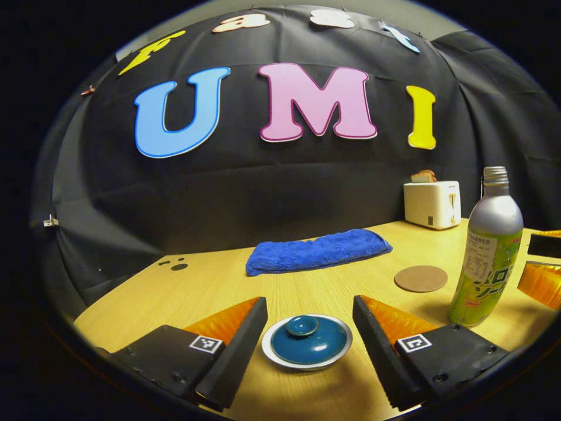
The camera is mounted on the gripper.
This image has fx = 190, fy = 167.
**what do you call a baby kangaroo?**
a joey

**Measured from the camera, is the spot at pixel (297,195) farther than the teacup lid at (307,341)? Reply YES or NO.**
YES

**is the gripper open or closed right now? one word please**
open

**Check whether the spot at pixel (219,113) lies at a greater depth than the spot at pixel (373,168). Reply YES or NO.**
NO

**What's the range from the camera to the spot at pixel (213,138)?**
Approximately 47.1 cm

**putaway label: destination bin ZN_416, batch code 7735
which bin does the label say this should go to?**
it should go to bin ZN_416.

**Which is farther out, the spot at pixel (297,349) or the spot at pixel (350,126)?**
The spot at pixel (350,126)

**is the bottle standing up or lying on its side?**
standing upright

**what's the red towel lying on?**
the towel is actually blue, and it's lying on the wooden tabletop.

